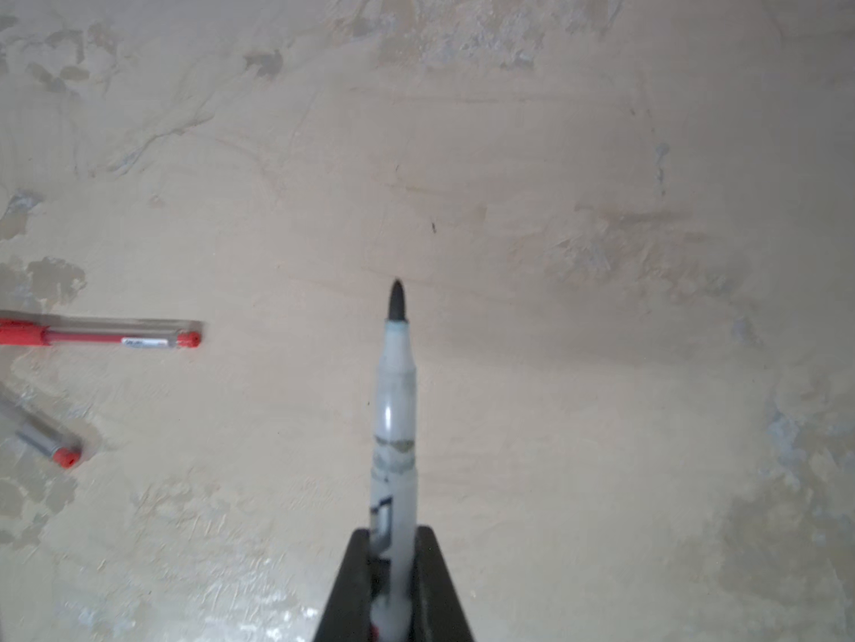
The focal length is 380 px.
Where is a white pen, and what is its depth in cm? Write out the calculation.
Pixel: (383, 459)
Endpoints: (371, 481), (417, 482)
Apparent size = √((417 − 371)² + (482 − 481)²) = 46 px
True size ≈ 1.0 cm
Depth = focal length × true size ÷ apparent size = 380 × 1.0 ÷ 46 = 8.3 cm
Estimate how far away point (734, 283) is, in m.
0.181
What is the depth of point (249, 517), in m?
0.194
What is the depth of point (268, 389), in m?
0.199
